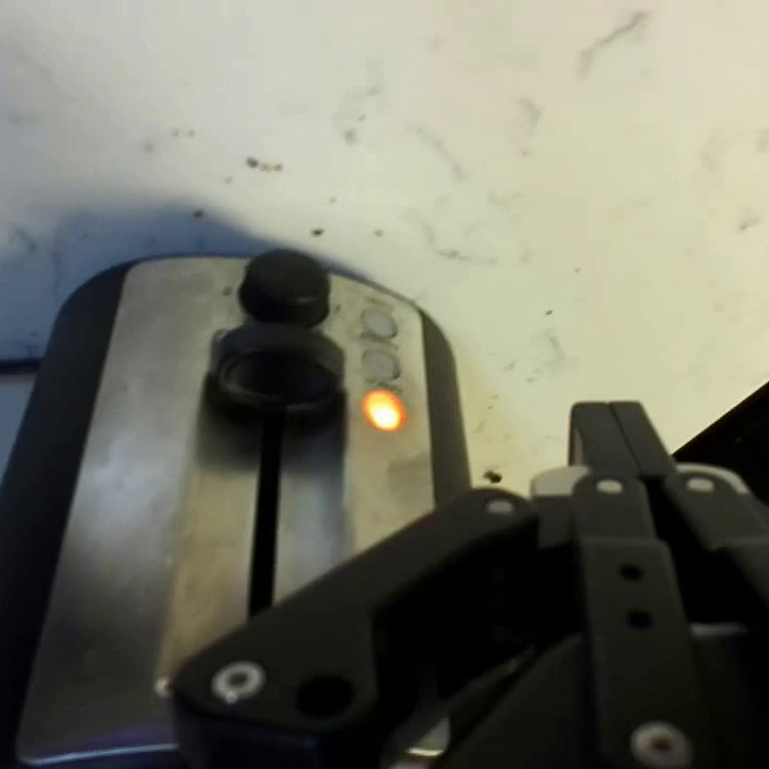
Input: I'd like to know the width of the round knob at (x=285, y=287). Use cm.
Output: 2.8 centimeters
Input: Compute the norm of the vector from the orange light at (x=385, y=410) to the round knob at (x=285, y=287). Use cm.
Output: 5.2 centimeters
Input: Can you tell how far the round knob at (x=285, y=287) is from the camera? Use cm.
Output: 25.9 centimeters
